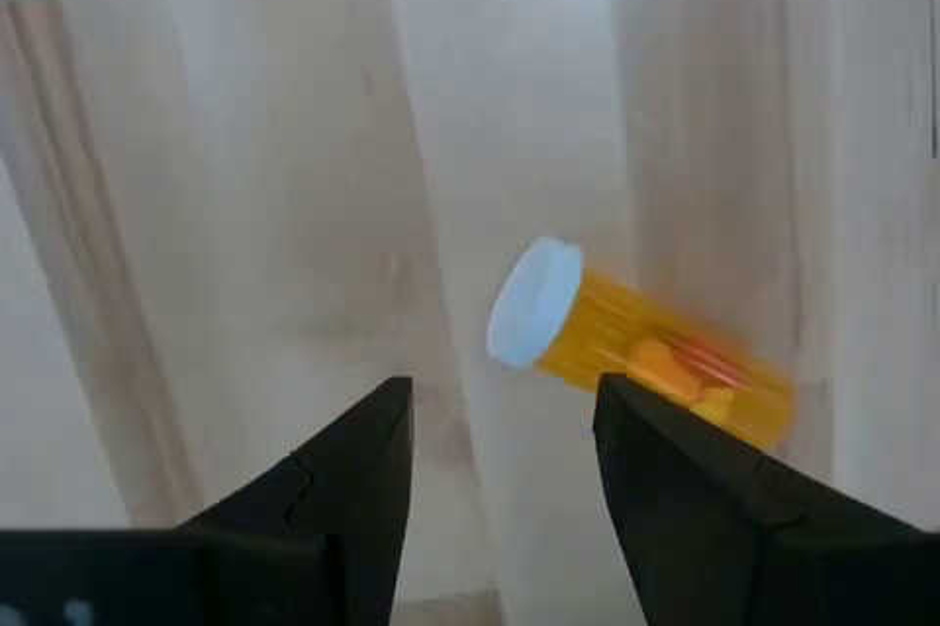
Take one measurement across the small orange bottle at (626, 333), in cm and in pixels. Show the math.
Physical size ≈ 7.3 cm
Edges: (500, 291), (791, 388)
Size in pixels = √((791 − 500)² + (388 − 291)²) = 307 px
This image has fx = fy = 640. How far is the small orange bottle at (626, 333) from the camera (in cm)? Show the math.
Depth = focal length × physical size ÷ size in pixels = 640 × 7.3 ÷ 307 = 15.2 cm
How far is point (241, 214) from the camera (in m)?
0.135
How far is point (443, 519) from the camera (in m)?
0.156
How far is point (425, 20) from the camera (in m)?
0.125
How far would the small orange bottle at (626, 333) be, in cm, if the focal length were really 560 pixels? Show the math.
Depth = focal length × physical size ÷ size in pixels = 560 × 7.3 ÷ 307 = 13.3 cm
